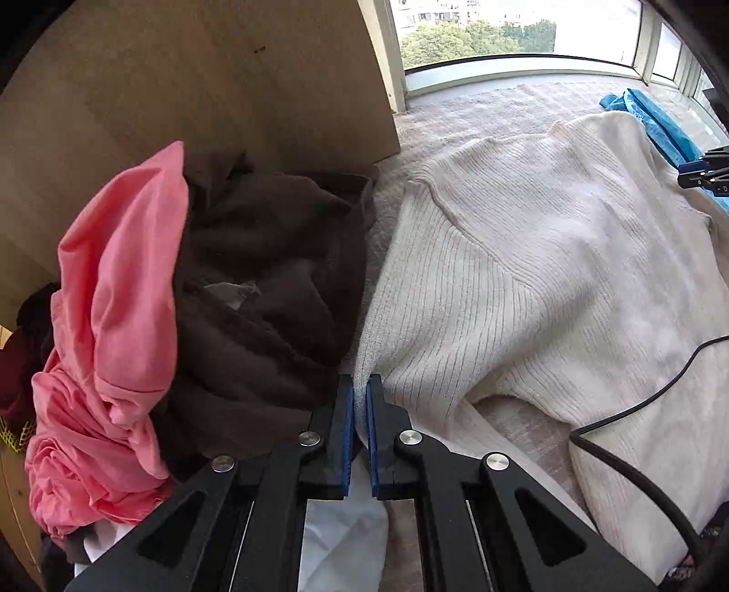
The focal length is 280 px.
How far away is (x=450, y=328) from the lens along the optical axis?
118mm

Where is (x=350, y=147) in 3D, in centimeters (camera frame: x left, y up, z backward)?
(0.8, 12.1, -18.8)

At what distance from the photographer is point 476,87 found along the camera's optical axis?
0.816ft

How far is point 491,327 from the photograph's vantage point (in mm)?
115

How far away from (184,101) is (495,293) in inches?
8.10

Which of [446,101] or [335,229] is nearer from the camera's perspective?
[335,229]

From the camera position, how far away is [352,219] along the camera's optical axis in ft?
0.503

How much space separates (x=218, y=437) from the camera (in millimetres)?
91

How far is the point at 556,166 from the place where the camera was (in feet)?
0.546

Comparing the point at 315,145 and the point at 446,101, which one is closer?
the point at 315,145

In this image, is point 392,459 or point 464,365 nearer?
point 392,459

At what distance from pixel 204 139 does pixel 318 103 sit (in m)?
0.078

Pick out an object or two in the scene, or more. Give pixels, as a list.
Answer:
- wooden board (204,86)
- black cable (638,405)

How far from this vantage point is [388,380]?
0.111 meters

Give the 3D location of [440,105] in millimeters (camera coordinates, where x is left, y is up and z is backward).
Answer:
(-90, 225, -243)

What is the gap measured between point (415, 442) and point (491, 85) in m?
0.403

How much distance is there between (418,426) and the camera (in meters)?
0.113

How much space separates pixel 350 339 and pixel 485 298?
0.227 ft
